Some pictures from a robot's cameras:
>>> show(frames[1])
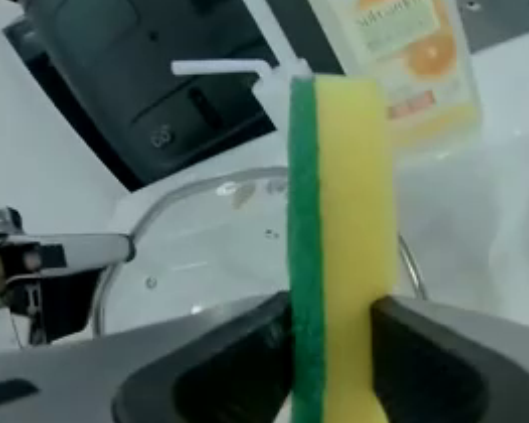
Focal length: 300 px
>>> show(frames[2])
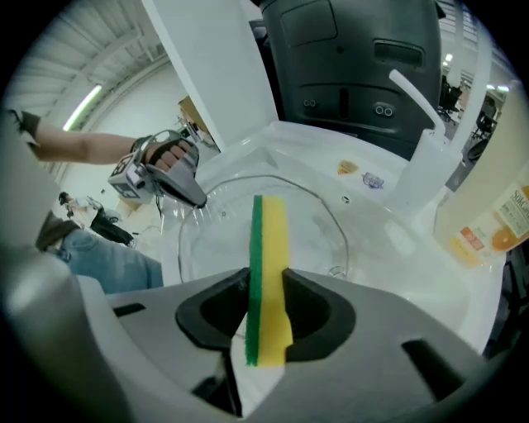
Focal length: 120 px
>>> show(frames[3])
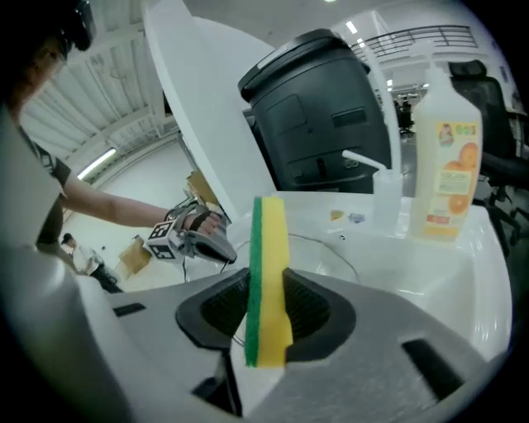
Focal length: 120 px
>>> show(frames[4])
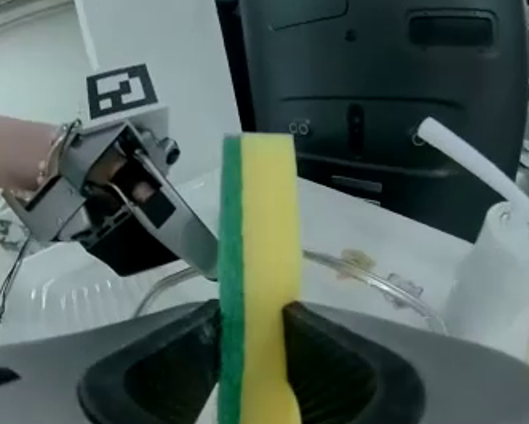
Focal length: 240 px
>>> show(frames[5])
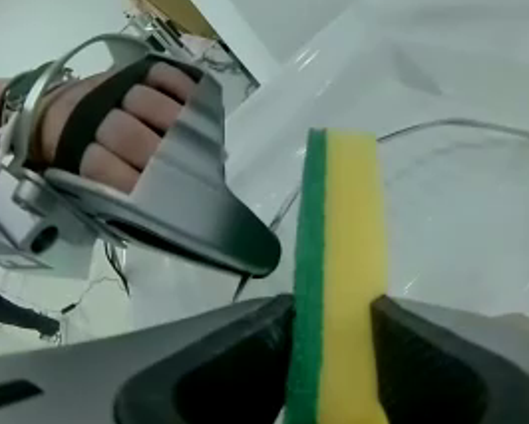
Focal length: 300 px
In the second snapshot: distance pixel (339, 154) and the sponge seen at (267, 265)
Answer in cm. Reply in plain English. Estimated: 26.7 centimeters.
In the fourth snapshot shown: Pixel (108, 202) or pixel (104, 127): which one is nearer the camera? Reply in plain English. That's pixel (104, 127).
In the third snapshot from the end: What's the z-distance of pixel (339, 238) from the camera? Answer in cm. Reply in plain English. 28.4 centimeters from the camera.
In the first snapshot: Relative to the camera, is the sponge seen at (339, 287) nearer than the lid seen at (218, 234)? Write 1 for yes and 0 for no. 1
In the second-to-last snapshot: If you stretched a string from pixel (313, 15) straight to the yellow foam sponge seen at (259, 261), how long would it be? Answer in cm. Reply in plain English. They're about 41.3 centimeters apart.
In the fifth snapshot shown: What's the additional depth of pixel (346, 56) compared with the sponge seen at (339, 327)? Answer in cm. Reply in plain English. Around 17.7 centimeters deeper.
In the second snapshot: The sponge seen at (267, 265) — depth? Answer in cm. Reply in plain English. The depth is 10.1 centimeters.
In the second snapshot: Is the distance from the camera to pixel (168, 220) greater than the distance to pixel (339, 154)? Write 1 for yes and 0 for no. 1
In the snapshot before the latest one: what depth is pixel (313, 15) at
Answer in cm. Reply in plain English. Pixel (313, 15) sits about 31.7 centimeters away.
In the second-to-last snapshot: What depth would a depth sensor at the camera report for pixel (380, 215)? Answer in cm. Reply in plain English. Around 27.0 centimeters.
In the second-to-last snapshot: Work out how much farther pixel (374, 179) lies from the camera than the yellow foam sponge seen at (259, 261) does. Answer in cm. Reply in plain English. Depth difference is 31.9 centimeters.
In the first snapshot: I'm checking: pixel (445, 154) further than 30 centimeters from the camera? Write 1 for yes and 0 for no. 0
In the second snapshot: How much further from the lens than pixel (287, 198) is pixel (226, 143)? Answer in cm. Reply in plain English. Approximately 9.5 centimeters.
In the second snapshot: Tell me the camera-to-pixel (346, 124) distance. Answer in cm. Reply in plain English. Close to 31.1 centimeters.
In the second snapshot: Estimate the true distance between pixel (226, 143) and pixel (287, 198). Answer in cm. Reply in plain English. The distance is about 29.4 centimeters.
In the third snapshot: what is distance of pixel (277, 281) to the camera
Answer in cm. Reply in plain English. Roughly 9.6 centimeters from the viewpoint.
